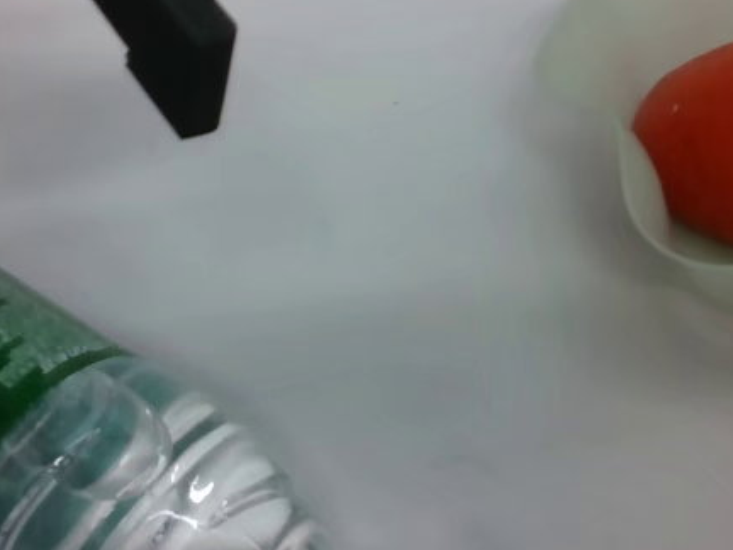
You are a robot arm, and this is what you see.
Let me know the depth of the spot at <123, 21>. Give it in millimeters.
I'd say 174 millimeters.

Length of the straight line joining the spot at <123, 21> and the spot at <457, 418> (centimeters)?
The distance is about 15.6 centimeters.

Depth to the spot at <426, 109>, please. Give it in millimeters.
383 millimeters.

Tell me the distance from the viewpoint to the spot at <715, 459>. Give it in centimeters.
Close to 28.0 centimeters.

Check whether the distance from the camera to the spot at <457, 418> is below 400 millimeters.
yes

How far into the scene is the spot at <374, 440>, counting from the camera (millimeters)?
It's 283 millimeters away.

